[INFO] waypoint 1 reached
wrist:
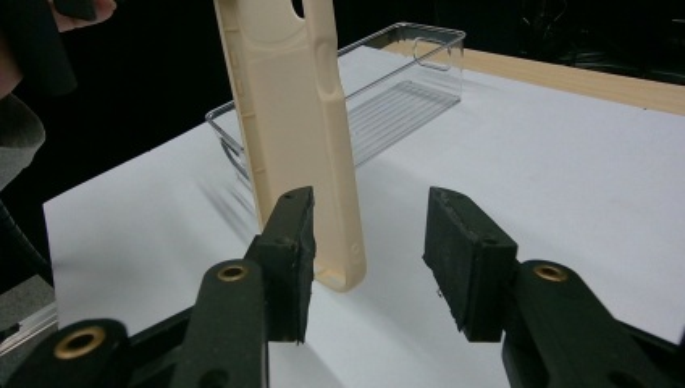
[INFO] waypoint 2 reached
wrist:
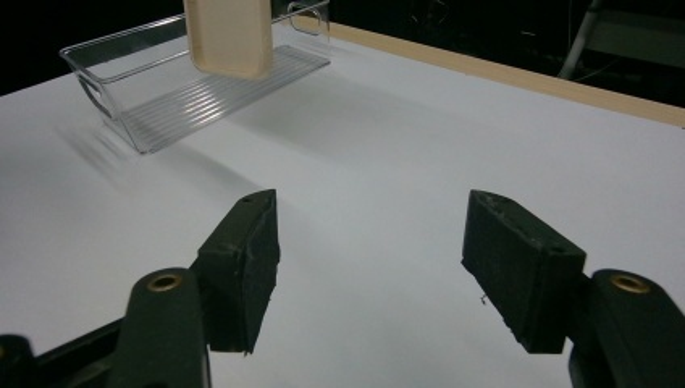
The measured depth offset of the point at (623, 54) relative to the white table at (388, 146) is 100.1 centimetres.
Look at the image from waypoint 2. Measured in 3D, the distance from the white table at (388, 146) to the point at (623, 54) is 150.9 centimetres.
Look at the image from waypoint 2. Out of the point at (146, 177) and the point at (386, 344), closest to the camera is the point at (386, 344).
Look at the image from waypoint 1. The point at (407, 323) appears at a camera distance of 21.5 centimetres.
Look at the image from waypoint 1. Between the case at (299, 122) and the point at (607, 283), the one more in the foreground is the case at (299, 122).
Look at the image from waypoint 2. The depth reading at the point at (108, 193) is 28.1 centimetres.
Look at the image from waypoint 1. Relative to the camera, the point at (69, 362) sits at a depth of 5.3 centimetres.
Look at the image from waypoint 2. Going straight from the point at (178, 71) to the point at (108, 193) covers 12.1 centimetres.
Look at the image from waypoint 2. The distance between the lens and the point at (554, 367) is 17.3 centimetres.
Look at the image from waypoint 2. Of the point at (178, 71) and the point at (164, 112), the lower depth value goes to the point at (178, 71).
